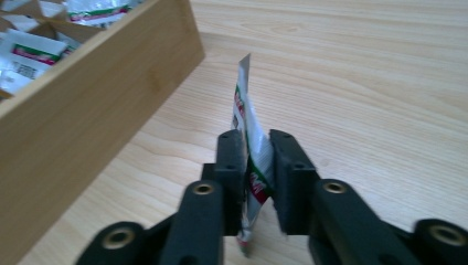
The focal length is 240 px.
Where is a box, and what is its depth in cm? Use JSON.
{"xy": [75, 115], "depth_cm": 15.1}
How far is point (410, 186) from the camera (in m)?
0.139
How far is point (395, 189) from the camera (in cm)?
14.0
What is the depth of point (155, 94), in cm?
20.6
